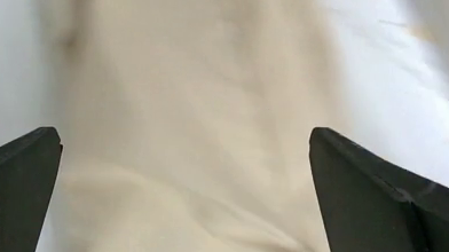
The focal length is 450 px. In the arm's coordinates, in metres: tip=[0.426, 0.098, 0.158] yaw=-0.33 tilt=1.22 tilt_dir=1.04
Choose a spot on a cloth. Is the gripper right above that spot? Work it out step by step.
Cloth: at (183, 94)
Going straight down, the gripper lands at: (88, 173)
Error right in the picture: about 0.060 m
Error up in the picture: about 0.056 m
Picture right, in the arm's axes = (cos(yaw), sin(yaw)) = (cos(-0.33), sin(-0.33)) = (0.946, -0.324)
Picture up, in the arm's axes = (-sin(yaw), cos(yaw)) = (0.324, 0.946)
Move = error right * picture right + error up * picture up = 0.060 * (0.946, -0.324) + 0.056 * (0.324, 0.946) = (0.075, 0.034) m
Target = tip + move = (0.426, 0.098) + (0.075, 0.034) = (0.501, 0.132) m
Distance to move = sqrt(0.075^2 + 0.034^2) = 0.082 m
Lined up (within 0.02 m)? 0.082 >= 0.02, so no
